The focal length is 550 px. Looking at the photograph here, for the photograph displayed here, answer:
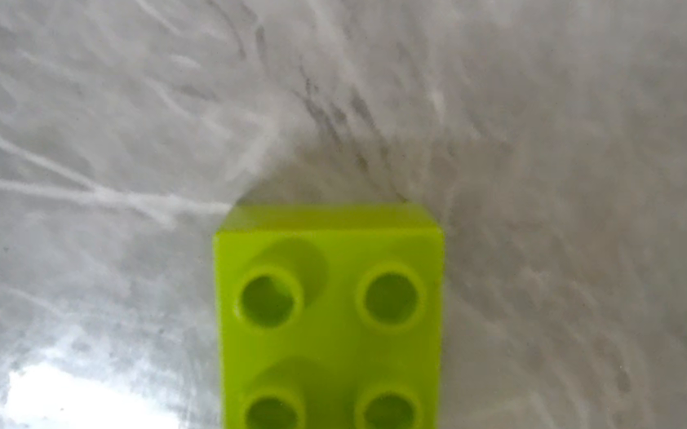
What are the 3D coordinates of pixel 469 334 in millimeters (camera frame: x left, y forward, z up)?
(-22, 99, -20)

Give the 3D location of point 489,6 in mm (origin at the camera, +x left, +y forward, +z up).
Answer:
(-23, 89, 31)

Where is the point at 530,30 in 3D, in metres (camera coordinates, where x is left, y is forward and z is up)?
(-0.030, 0.090, 0.027)

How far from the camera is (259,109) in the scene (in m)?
0.090

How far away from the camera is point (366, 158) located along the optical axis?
0.092 meters

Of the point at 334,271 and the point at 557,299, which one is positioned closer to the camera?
the point at 334,271

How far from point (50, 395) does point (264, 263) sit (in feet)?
0.179

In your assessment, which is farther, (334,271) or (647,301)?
(647,301)

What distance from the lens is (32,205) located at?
0.090 meters

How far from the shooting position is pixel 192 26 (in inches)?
3.41

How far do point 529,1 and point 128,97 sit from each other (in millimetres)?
65

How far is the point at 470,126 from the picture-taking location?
3.62 inches

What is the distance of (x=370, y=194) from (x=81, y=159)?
4.8 centimetres

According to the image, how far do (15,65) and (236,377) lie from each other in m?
0.058

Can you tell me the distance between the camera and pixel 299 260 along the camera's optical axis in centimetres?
7.4

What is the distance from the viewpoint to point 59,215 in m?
0.091

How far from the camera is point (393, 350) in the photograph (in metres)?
0.076

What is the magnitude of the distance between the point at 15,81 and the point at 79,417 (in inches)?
2.19

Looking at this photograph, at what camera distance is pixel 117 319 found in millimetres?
95

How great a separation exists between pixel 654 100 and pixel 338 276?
0.199 ft

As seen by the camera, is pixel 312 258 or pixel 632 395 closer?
pixel 312 258
